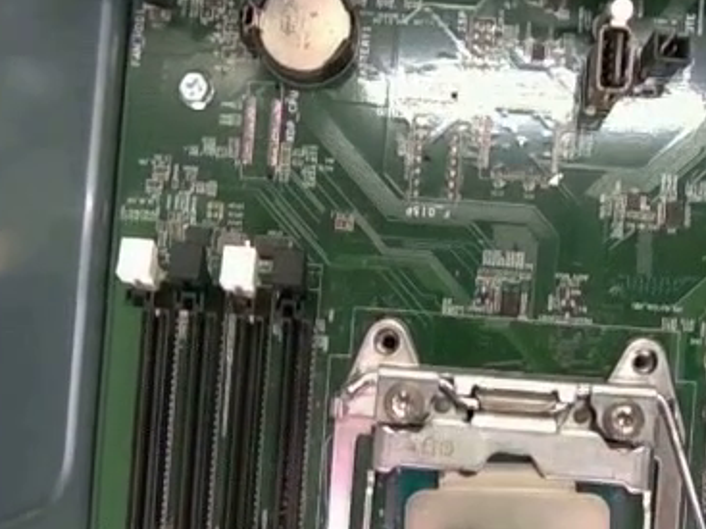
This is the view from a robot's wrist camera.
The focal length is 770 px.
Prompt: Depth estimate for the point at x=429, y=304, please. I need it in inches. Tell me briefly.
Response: The depth of the point at x=429, y=304 is 6.5 in.

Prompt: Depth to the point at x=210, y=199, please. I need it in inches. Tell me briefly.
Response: The distance between the lens and the point at x=210, y=199 is 6.9 in.

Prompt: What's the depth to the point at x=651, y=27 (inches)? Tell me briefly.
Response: The point at x=651, y=27 lies at roughly 6.6 in from the camera.

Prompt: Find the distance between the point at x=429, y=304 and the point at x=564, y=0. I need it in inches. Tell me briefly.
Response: Going straight from the point at x=429, y=304 to the point at x=564, y=0 covers 2.9 in.

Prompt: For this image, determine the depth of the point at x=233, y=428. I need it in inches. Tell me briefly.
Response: Seen from the camera, the point at x=233, y=428 lies at a depth of 6.5 in.

